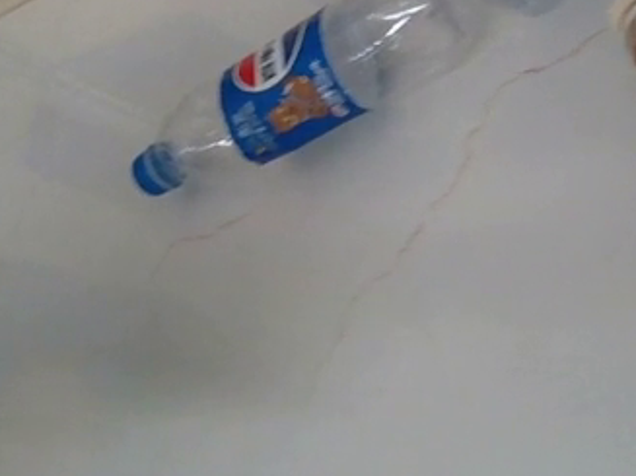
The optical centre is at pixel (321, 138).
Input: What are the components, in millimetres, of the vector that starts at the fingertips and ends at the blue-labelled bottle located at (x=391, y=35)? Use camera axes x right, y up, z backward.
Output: (34, 84, -284)
